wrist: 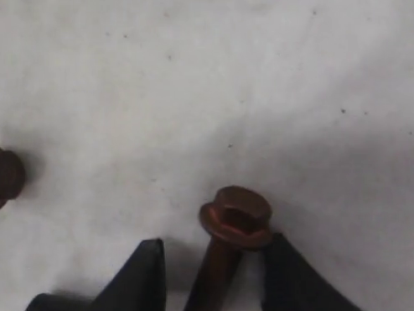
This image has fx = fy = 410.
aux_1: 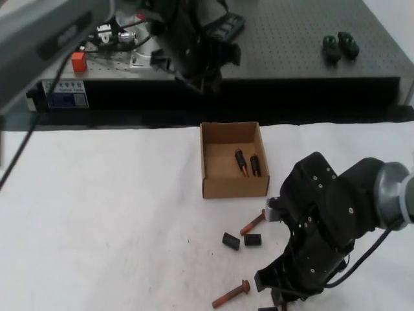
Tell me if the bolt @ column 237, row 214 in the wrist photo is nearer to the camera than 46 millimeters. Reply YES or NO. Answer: NO.
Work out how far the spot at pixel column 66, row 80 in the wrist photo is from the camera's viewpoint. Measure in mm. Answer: 113 millimeters.
